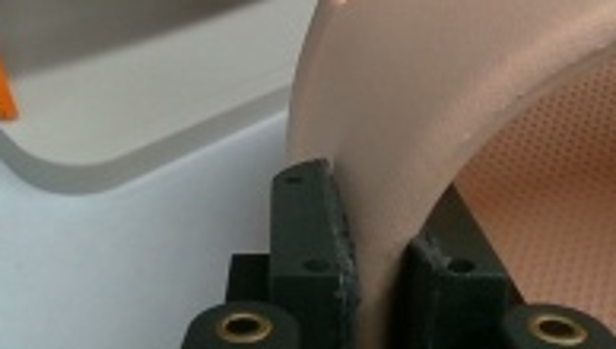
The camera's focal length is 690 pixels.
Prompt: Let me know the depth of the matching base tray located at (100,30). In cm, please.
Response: 25.2 centimeters

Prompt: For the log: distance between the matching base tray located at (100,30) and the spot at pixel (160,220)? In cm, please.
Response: 9.0 centimeters

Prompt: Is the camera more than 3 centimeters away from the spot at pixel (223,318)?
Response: yes

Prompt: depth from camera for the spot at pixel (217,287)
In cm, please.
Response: 18.9 centimeters

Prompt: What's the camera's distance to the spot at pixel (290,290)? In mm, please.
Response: 75 millimeters

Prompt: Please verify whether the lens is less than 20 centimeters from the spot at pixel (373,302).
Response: yes

